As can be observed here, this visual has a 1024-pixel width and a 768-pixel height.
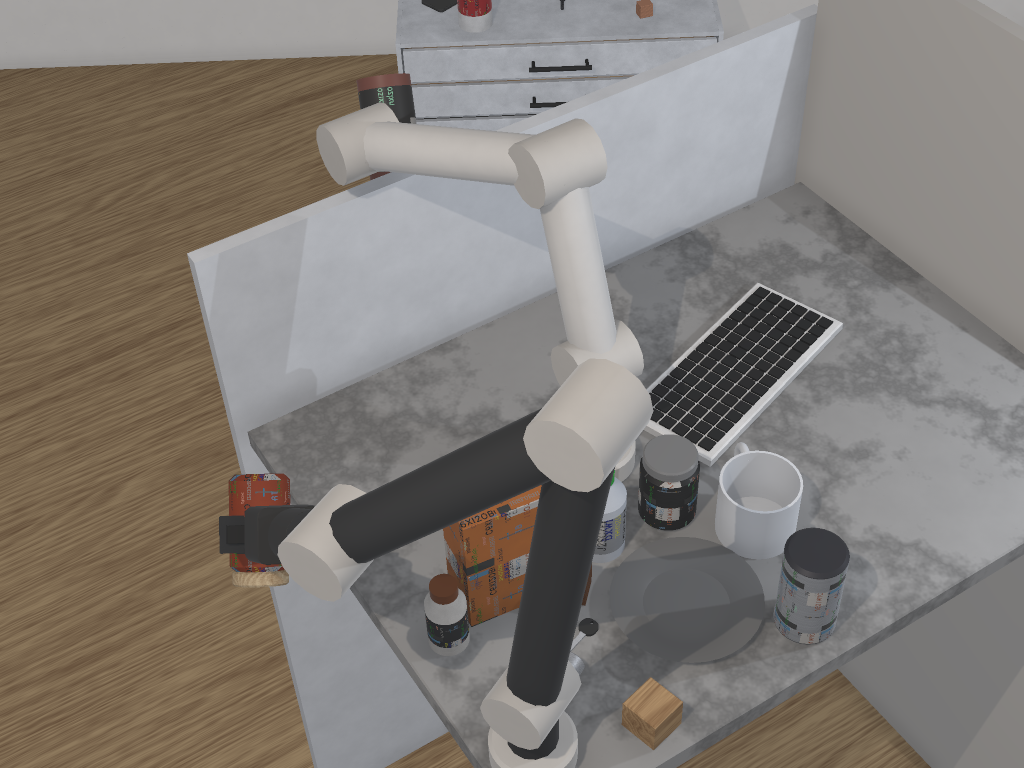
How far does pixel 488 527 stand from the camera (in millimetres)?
1479

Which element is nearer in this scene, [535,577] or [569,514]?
[569,514]

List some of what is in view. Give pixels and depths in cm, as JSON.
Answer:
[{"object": "block", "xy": [652, 713], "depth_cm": 145.1}, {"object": "keyboard", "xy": [737, 370], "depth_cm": 182.2}]

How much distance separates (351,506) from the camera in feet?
3.952

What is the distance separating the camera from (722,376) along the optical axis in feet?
5.961

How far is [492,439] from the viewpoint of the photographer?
43.68 inches

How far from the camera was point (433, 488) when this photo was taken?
113.8cm

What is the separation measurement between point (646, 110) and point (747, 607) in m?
0.664

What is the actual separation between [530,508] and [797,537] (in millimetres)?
276

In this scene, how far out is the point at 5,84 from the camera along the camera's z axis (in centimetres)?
401.8

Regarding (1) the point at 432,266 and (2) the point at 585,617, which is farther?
(1) the point at 432,266

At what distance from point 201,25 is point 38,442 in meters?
1.442

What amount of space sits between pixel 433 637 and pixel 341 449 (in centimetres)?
32.2

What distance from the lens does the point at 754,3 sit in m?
3.974

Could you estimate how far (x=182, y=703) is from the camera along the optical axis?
260.6cm

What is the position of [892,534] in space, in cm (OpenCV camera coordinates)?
(43.0, 17.0, 165.3)

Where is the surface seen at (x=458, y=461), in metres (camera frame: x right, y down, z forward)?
(-0.041, 0.060, 1.125)

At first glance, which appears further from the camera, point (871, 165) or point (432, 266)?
point (871, 165)
